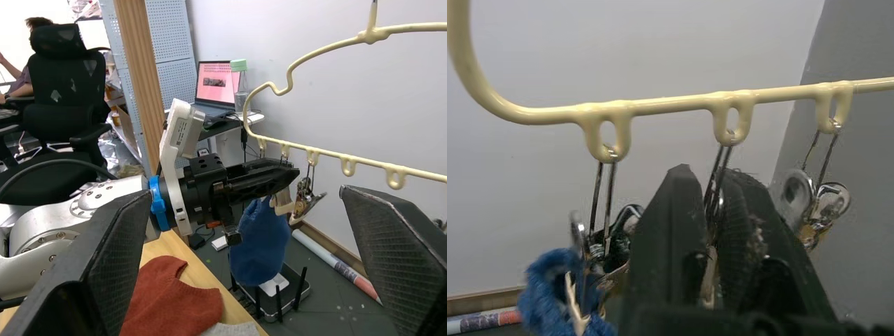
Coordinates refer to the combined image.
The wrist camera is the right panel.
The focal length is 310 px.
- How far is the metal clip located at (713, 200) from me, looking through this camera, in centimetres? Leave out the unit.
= 9.2
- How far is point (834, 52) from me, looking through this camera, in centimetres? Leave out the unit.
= 74.7
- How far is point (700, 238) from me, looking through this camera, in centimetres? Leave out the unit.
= 6.8
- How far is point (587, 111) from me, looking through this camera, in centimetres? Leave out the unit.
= 8.4
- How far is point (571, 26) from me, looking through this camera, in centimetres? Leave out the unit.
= 63.3
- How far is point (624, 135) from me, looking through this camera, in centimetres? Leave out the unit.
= 9.3
